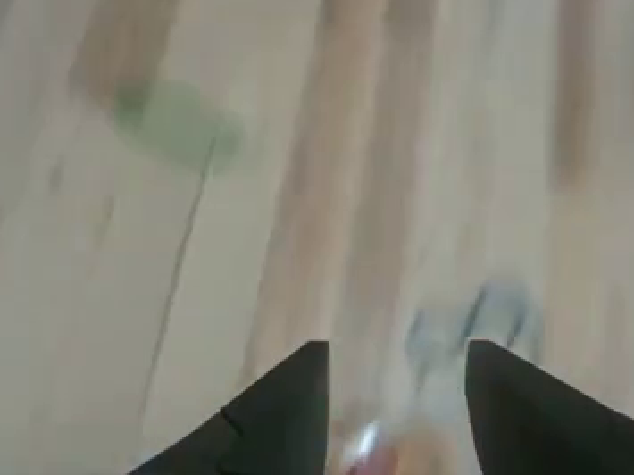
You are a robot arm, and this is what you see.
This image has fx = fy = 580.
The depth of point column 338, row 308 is 13.2 inches.
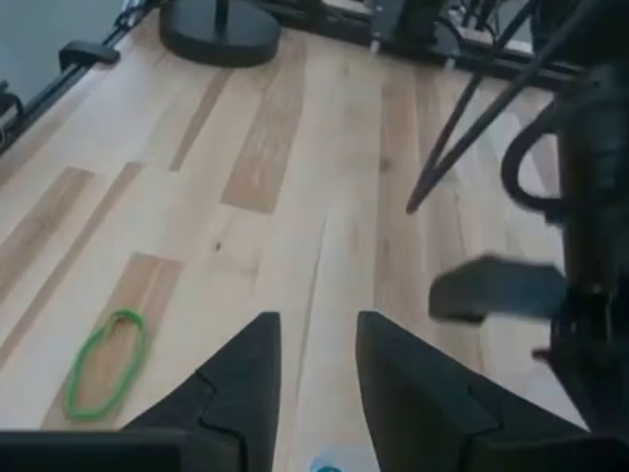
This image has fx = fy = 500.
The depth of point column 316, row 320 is 13.7 inches.
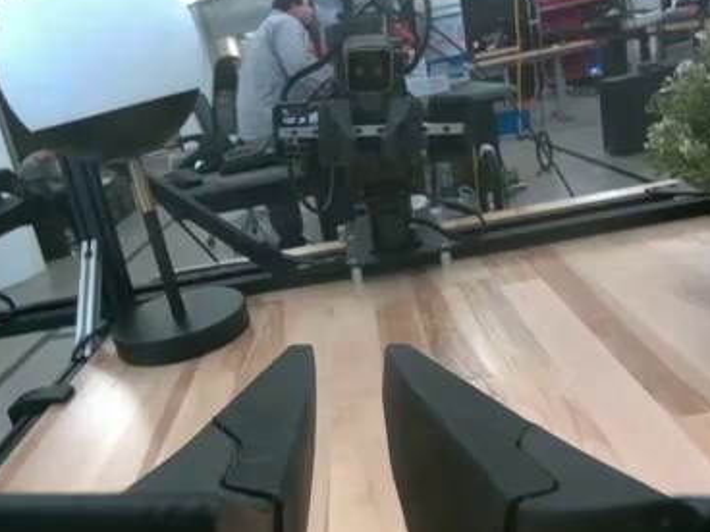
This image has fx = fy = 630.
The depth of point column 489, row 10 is 181.0 inches.
